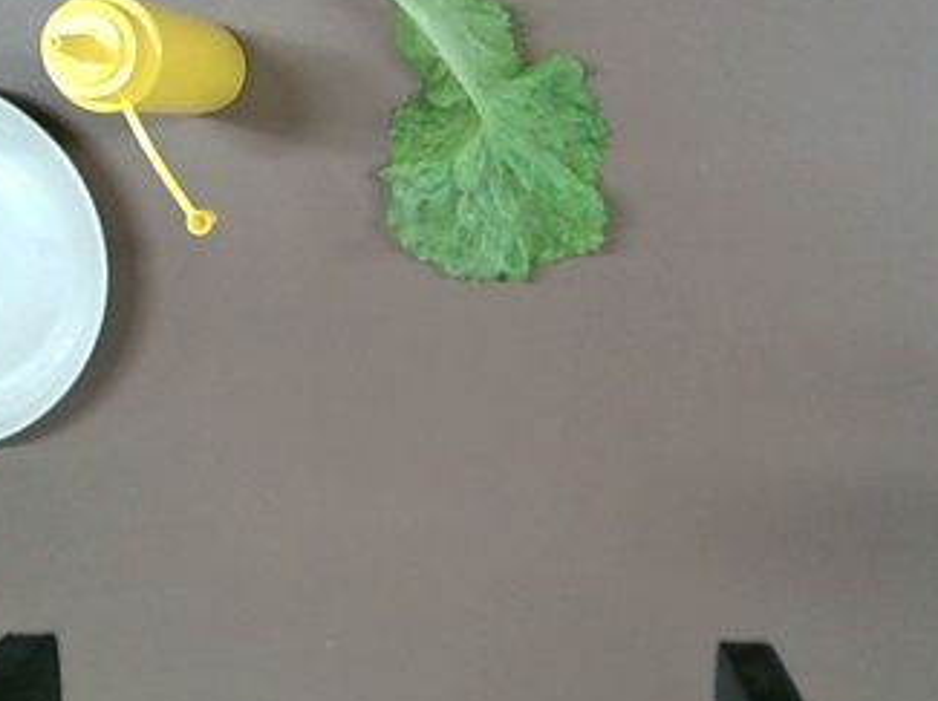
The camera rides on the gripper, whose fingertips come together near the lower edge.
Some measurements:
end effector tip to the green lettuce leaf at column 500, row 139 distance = 40.3 cm
